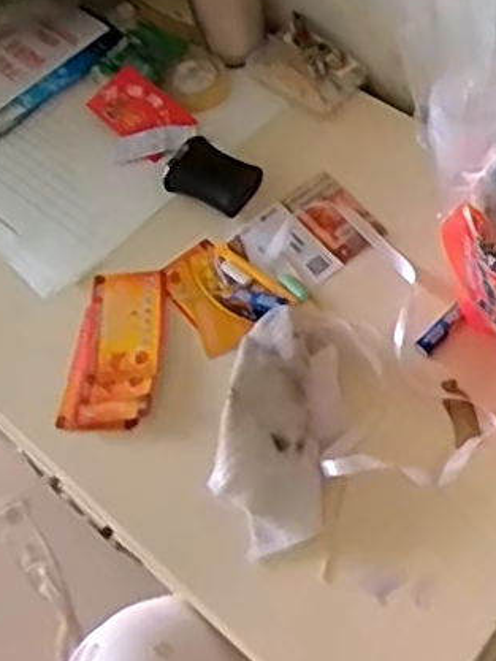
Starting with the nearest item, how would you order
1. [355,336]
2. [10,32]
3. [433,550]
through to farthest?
[433,550] → [355,336] → [10,32]

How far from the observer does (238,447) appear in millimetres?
598

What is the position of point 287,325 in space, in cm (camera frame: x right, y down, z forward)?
(2.8, -0.4, 64.2)

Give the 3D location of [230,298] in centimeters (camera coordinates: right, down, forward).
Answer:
(-1.2, -2.5, 69.2)

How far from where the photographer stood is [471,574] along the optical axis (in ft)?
1.911

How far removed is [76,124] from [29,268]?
0.139m

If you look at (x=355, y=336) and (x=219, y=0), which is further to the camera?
(x=219, y=0)

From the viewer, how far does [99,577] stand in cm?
97.6

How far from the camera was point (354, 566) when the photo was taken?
1.927 feet

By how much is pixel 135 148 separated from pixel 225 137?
78mm

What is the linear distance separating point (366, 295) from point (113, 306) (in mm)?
192

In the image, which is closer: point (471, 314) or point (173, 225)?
point (471, 314)

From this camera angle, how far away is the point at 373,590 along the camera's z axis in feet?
1.892

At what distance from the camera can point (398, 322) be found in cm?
64.5

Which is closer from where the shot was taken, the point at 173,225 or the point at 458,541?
the point at 458,541

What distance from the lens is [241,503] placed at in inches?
23.87

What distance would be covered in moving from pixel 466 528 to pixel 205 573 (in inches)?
18.76

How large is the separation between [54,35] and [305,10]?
0.814ft

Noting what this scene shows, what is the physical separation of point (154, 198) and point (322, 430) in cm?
26.1

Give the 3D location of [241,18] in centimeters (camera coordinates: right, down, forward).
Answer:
(-0.7, -27.9, 79.3)

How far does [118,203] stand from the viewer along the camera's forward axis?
0.779m

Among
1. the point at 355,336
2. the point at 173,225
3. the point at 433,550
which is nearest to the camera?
the point at 433,550

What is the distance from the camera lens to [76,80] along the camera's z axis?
2.730 ft
